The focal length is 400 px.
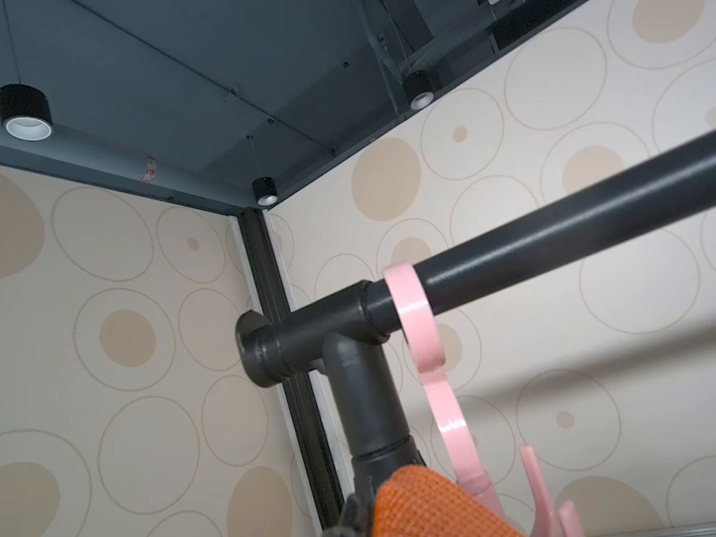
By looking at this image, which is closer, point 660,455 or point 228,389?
point 660,455

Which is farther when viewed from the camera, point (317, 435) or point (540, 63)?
point (317, 435)

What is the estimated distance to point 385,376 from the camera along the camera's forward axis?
13.8 cm

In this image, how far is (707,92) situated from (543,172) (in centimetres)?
15.4

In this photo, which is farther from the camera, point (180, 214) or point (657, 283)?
point (180, 214)

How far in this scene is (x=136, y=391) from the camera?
0.40 meters

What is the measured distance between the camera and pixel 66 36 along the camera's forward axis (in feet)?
7.48

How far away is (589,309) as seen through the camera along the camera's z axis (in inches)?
16.18

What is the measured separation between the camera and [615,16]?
410mm

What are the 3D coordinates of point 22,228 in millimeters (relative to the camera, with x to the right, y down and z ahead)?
(-300, -33, 371)

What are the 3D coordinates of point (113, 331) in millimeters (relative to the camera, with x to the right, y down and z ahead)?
(-243, 60, 404)

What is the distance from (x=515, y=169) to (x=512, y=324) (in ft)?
0.55

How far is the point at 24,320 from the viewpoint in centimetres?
34.5

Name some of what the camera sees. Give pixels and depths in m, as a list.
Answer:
- pink hook (450, 417): 0.129 m

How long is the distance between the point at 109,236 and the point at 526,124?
47.4 cm

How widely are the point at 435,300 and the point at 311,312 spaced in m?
0.05

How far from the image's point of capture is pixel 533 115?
0.45 meters

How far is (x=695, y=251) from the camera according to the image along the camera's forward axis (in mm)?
369
